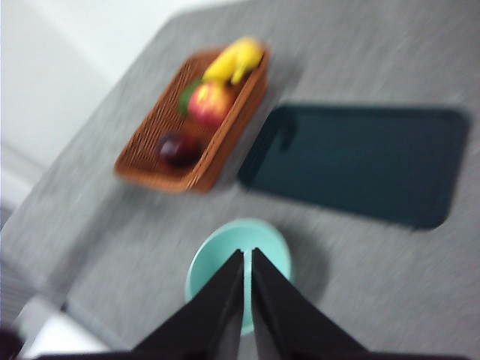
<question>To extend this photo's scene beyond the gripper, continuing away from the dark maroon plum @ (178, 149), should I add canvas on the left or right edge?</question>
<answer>right</answer>
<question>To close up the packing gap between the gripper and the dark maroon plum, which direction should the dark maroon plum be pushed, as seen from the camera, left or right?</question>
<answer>right</answer>
